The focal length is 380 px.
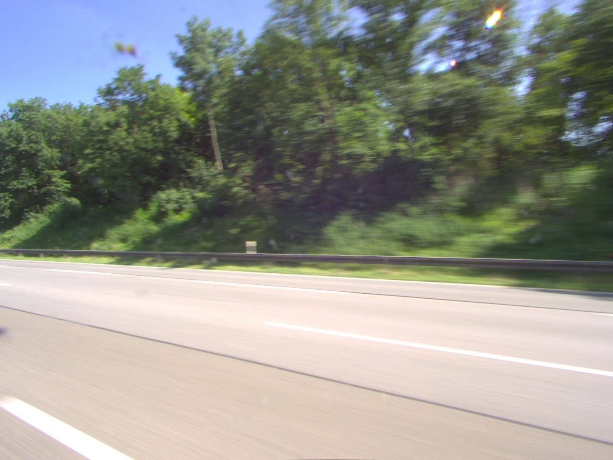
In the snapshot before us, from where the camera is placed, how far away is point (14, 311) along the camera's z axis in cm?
830

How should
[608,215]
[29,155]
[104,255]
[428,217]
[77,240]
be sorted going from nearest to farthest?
[608,215] → [428,217] → [104,255] → [77,240] → [29,155]

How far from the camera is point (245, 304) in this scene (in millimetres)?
8761

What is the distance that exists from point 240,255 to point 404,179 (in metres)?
10.6

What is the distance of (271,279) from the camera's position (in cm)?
1400

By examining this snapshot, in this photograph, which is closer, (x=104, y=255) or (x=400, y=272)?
(x=400, y=272)

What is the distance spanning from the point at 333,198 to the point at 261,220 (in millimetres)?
5977

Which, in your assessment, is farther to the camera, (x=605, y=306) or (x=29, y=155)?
(x=29, y=155)

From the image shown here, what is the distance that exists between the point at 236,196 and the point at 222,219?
137 inches

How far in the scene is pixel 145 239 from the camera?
30205 millimetres

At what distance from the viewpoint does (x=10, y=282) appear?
1350 centimetres

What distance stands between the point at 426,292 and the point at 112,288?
9.35 metres

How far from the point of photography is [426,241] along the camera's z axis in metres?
17.8

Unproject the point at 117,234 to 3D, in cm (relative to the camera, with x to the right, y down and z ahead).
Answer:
(-1582, 34, 3270)

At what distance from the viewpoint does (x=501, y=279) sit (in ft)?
38.9

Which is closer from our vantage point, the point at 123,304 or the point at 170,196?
the point at 123,304

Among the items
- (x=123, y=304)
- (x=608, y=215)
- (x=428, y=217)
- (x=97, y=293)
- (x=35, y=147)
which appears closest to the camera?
(x=123, y=304)

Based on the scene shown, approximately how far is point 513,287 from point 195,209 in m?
24.7

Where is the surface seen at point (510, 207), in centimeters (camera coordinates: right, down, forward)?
(1010, -107, 1799)

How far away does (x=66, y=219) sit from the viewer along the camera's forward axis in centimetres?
4082

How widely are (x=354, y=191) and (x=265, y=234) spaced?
238 inches

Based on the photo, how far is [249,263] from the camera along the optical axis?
70.5 ft

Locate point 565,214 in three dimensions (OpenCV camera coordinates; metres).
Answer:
(11.45, -0.68, 15.96)
